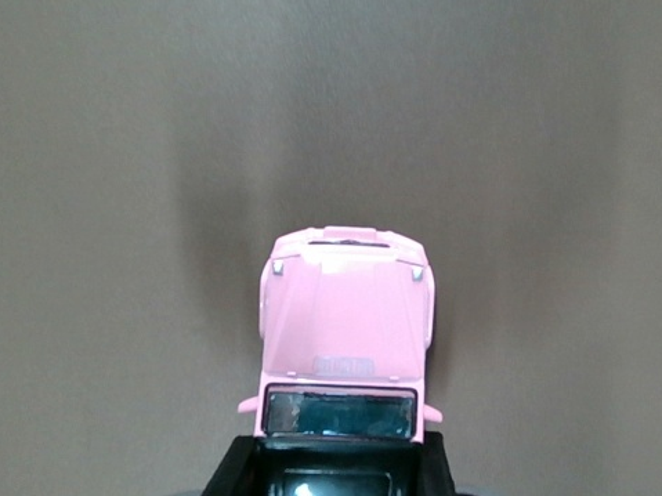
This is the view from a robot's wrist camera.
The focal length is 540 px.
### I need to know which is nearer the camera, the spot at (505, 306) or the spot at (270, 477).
the spot at (270, 477)

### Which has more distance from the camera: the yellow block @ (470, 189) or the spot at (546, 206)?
I don't see a yellow block.

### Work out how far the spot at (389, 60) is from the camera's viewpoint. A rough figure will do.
The spot at (389, 60) sits about 17 cm away.

